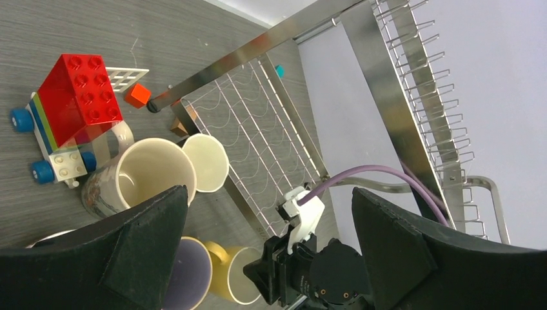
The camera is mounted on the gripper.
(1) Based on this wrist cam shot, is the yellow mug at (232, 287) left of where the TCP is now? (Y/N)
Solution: Y.
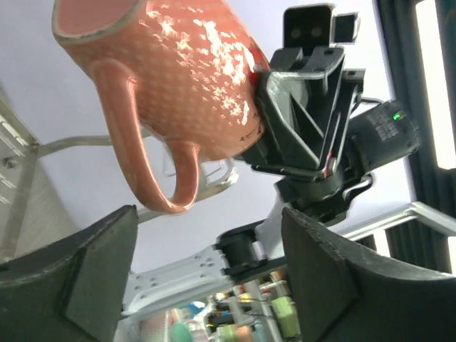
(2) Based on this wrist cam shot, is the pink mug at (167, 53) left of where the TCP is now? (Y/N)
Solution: Y.
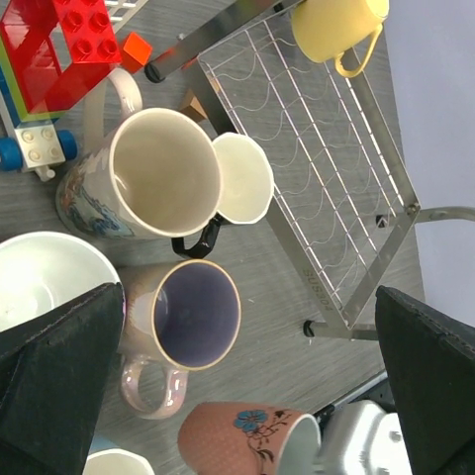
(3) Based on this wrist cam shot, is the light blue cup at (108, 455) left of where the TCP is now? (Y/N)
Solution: Y.
